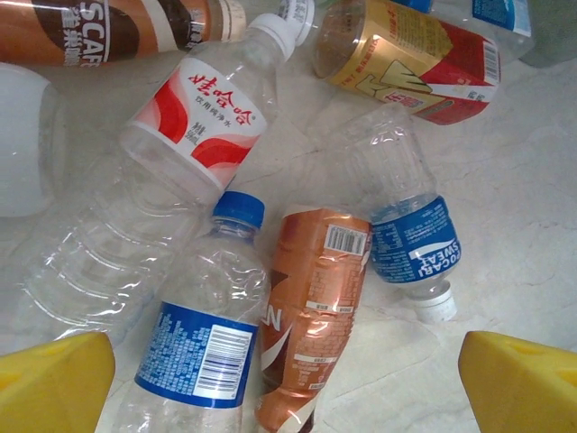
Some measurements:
[request] If the camera image is displayed rotated a half-turn, which side, left or right, would the crushed brown bottle seen at (315,302) be on relative to the blue-capped bottle seen at (212,329)?
[reply] left
[request] To line the blue-capped bottle seen at (212,329) up vertically with the crushed brown bottle seen at (315,302) in the picture, must the blue-capped bottle seen at (212,329) slide to the right?
[reply] yes
